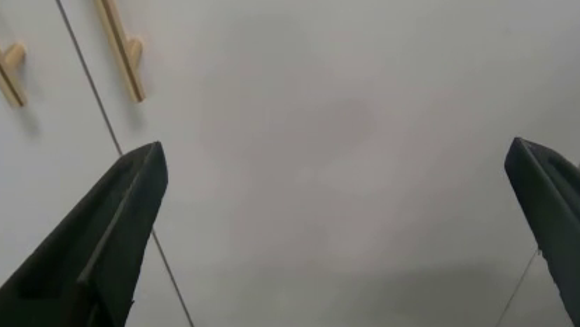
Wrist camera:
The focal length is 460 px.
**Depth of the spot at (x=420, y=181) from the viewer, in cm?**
37.3 cm, roughly.

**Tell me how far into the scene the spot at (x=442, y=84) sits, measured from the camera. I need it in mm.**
Somewhere near 308 mm.

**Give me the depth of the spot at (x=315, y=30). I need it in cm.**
Around 27.6 cm.

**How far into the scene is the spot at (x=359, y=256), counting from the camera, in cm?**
44.1 cm or so.

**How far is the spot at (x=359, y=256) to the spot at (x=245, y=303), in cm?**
I get 14.2 cm.

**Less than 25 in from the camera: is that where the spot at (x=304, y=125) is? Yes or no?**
yes

